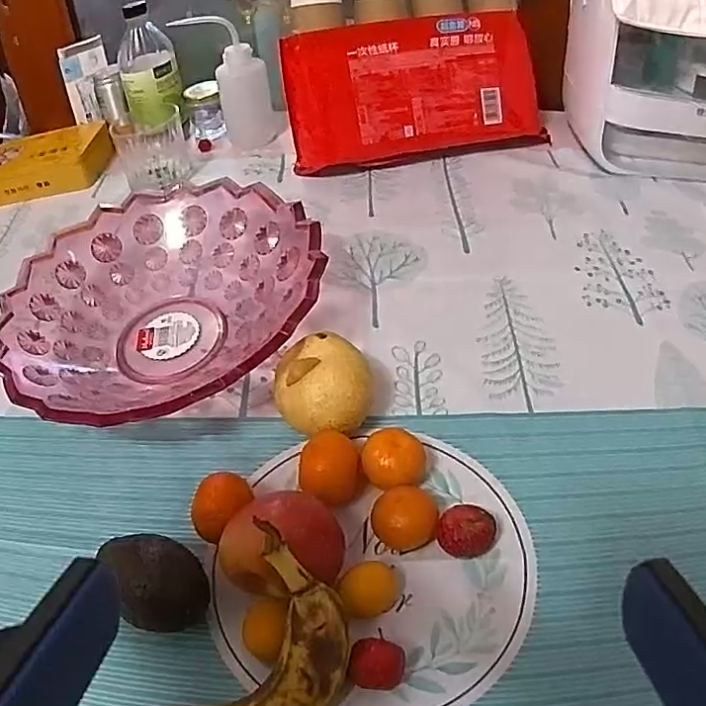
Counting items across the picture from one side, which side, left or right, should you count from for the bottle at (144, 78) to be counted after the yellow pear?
Right
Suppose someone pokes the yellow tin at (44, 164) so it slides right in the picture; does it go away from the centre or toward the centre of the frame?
Toward the centre
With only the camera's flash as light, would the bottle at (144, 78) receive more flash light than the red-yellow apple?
No
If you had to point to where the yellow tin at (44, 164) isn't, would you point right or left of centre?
Right
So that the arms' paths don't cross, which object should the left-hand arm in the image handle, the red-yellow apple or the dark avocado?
The dark avocado
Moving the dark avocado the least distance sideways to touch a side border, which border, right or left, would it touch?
Left
